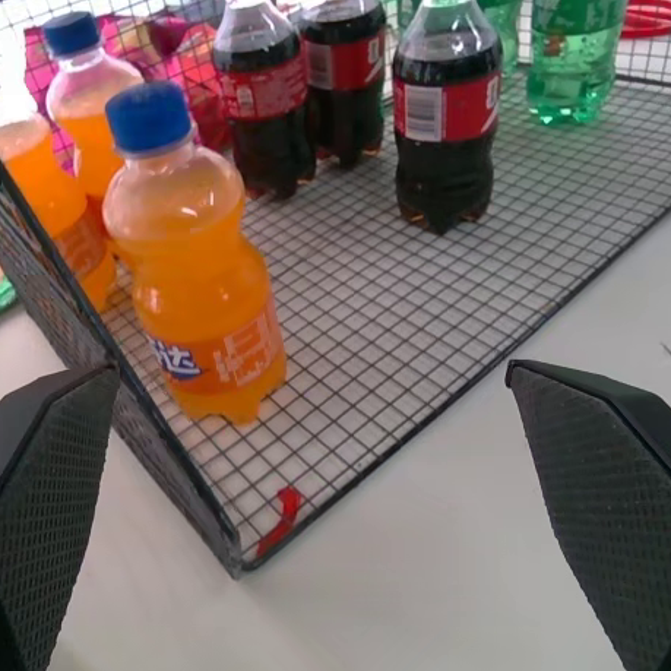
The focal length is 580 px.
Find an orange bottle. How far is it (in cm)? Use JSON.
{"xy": [174, 203], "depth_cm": 23.1}
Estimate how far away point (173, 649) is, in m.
0.218
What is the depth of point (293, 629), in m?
0.216
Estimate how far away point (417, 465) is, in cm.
25.5
